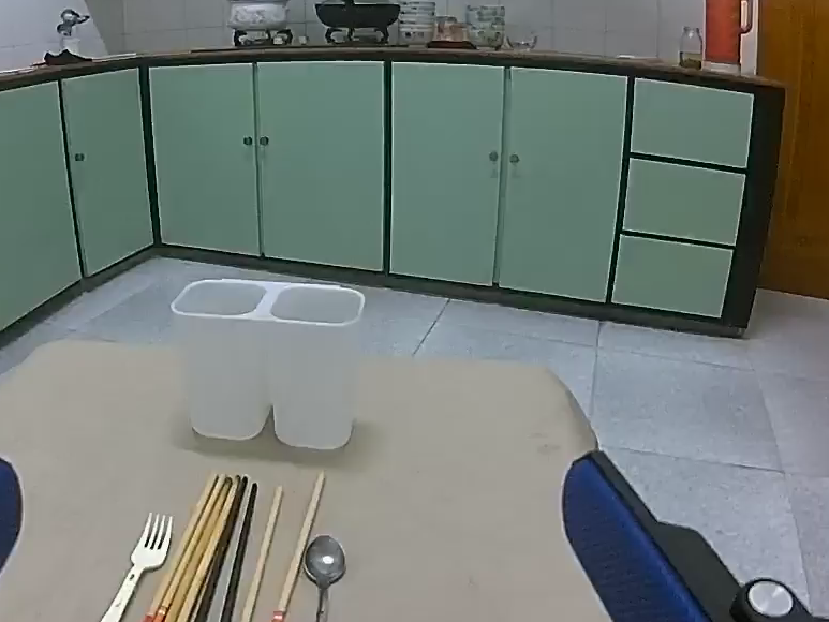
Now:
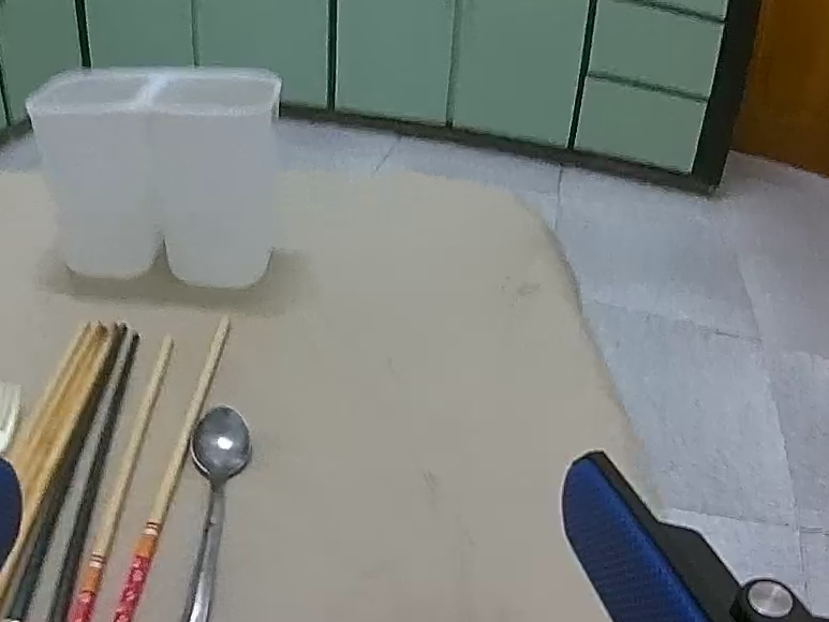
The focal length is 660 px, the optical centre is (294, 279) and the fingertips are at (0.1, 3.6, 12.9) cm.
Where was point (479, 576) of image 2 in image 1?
out of view
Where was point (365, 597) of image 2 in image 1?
out of view
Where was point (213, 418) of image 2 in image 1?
[318, 543]
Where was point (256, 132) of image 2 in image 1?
[348, 337]
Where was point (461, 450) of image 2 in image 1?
[500, 563]
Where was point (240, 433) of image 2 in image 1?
[338, 553]
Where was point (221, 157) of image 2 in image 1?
[320, 354]
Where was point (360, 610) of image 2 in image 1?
out of view
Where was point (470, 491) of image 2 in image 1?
[506, 589]
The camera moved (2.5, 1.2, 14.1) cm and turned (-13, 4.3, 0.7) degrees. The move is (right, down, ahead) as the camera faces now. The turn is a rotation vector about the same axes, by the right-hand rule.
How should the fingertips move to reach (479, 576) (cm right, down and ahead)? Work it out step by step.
Same point in image 1: out of view, so can't triangulate
Depth ≈ 25.1 cm
Right of the camera ≈ 7.9 cm
Down from the camera ≈ 12.6 cm
Offset = (right, down, depth) - fingertips = (7.9, 12.6, 25.1) - (0.1, 3.6, 12.9) = (7.8, 9.0, 12.2) cm
Between the fingers? no
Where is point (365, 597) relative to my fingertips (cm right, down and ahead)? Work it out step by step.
Same point in image 1: out of view, so can't triangulate
Depth ≈ 24.5 cm
Right of the camera ≈ 2.9 cm
Down from the camera ≈ 13.0 cm
Offset = (right, down, depth) - fingertips = (2.9, 13.0, 24.5) - (0.1, 3.6, 12.9) = (2.8, 9.4, 11.6) cm
Between the fingers? no
